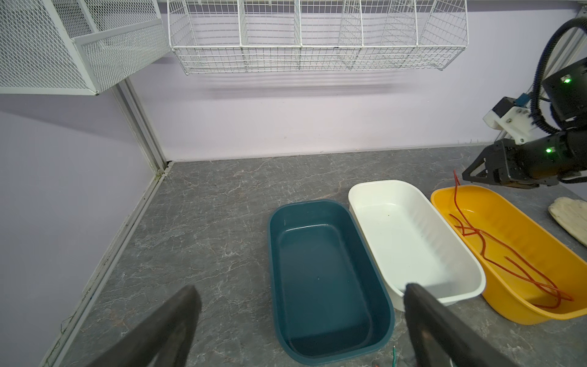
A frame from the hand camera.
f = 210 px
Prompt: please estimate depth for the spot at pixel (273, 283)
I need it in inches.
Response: About 12.0in.

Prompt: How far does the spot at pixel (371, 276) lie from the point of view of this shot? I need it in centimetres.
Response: About 32.9cm.

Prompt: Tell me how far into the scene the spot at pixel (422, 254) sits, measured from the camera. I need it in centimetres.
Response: Close to 41.1cm.

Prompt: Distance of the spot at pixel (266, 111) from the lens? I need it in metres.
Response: Around 0.612m.

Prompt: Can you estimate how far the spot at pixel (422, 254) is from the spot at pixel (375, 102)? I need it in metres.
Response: About 0.424m.

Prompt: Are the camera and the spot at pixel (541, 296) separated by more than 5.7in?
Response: yes

